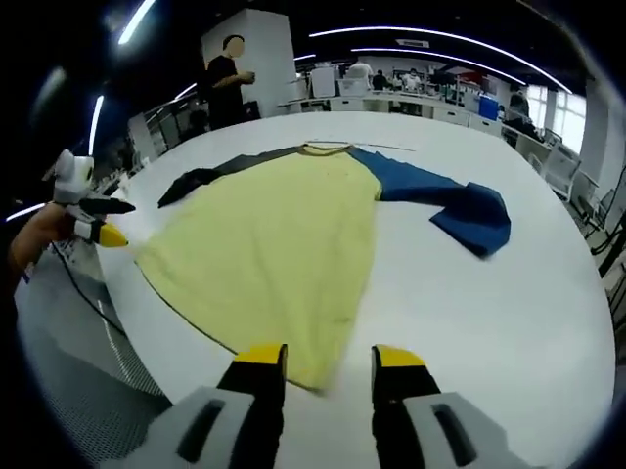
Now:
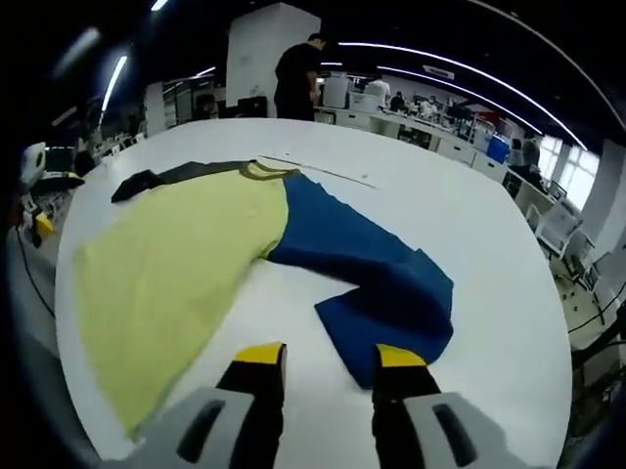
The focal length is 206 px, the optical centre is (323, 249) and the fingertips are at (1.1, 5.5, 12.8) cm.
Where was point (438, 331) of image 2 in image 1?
[502, 222]
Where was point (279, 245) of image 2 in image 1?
[383, 190]
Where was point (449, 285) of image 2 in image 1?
[499, 195]
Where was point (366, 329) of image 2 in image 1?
[463, 226]
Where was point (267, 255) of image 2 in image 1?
[379, 198]
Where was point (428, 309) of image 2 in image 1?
[493, 208]
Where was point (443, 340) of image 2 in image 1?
[507, 228]
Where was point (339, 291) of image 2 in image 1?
[437, 210]
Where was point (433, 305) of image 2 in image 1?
[495, 204]
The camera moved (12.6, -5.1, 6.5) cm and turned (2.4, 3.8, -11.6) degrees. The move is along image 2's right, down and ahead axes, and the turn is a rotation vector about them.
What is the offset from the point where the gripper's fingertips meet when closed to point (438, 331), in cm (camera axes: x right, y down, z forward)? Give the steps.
In image 1: (502, 222)
Lens distortion: too large to triangulate
Depth by eye ≈ 14.7 cm
Right of the camera ≈ 9.8 cm
Down from the camera ≈ 7.1 cm
Offset = (right, down, depth) - fingertips = (9.8, 7.1, 14.7) - (1.1, 5.5, 12.8) = (8.7, 1.6, 1.9) cm
Would the fingertips close on that exact spot? no
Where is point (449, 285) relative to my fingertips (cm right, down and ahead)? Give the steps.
In image 1: (499, 195)
Lens distortion: too large to triangulate
Depth by eye ≈ 15.6 cm
Right of the camera ≈ 11.1 cm
Down from the camera ≈ 3.2 cm
Offset = (right, down, depth) - fingertips = (11.1, 3.2, 15.6) - (1.1, 5.5, 12.8) = (10.0, -2.3, 2.8) cm
Would the fingertips close on that exact spot? no
